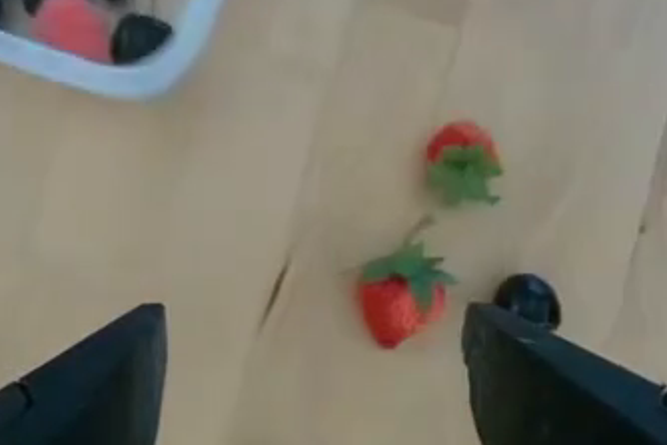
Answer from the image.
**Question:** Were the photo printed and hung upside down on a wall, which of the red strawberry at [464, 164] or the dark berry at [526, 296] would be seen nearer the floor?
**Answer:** The red strawberry.

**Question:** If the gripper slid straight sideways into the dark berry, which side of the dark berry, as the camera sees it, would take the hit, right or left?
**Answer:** Left.

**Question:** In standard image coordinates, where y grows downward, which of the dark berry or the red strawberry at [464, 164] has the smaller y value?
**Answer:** The red strawberry.

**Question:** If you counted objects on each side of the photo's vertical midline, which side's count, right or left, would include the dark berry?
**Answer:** Right.

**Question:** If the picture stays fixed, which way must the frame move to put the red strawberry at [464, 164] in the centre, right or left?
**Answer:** Right.

